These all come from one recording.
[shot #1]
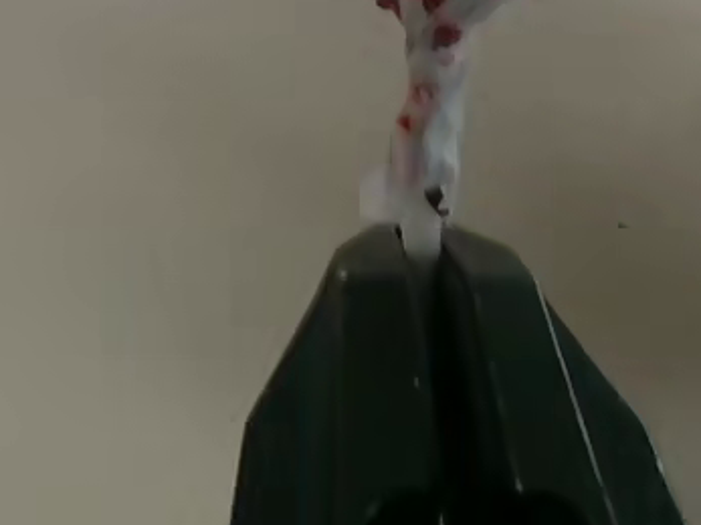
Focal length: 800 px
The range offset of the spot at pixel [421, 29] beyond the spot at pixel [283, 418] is 2.6cm.
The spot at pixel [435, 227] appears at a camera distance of 8.8cm.
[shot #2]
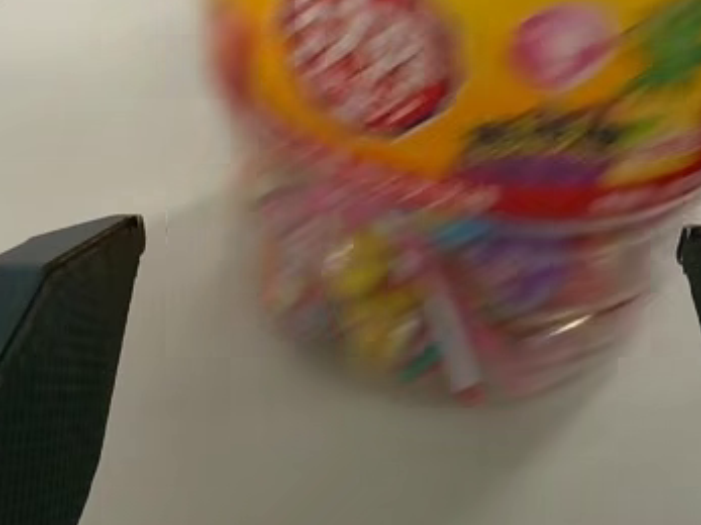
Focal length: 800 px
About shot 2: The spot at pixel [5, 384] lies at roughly 6.5cm from the camera.
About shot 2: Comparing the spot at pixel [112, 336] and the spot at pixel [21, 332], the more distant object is the spot at pixel [112, 336].
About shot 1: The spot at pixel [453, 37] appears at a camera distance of 8.9cm.
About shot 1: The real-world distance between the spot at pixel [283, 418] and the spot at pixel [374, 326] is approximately 1.1cm.
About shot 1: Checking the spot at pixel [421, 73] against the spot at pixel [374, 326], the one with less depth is the spot at pixel [374, 326].
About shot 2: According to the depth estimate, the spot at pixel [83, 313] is 8.2cm from the camera.
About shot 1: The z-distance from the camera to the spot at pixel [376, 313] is 7.0cm.
